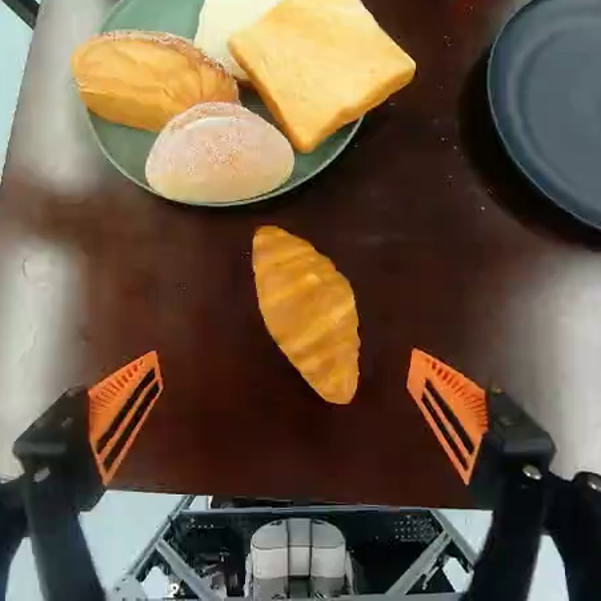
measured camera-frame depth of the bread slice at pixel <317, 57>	0.250 meters
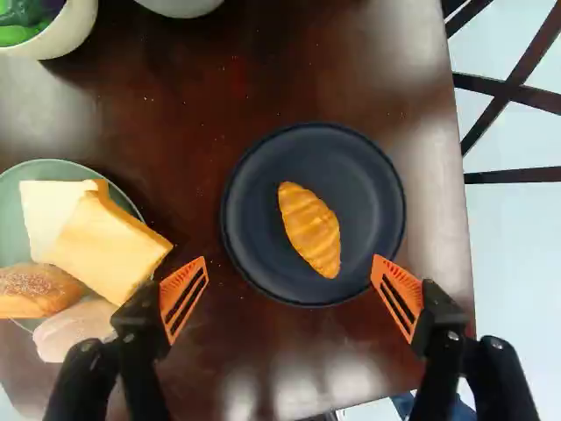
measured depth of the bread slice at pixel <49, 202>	0.254 meters
